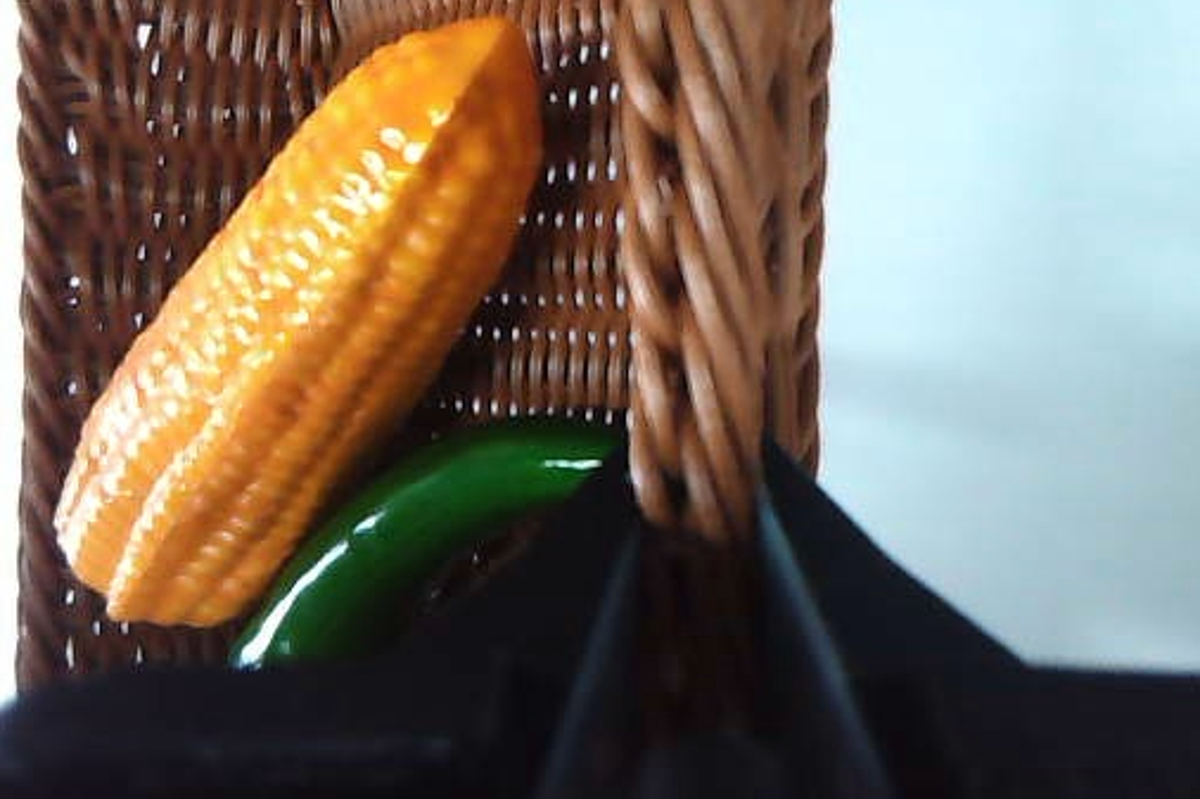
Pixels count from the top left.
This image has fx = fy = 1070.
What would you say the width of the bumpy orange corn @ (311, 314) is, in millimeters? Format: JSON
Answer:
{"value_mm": 43}
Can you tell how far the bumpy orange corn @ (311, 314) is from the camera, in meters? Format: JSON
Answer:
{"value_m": 0.170}
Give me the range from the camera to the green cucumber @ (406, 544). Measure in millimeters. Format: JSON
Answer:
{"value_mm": 178}
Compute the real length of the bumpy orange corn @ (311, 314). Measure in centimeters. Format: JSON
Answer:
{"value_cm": 12.5}
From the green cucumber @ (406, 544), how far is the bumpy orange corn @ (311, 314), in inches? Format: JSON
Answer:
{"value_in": 1.6}
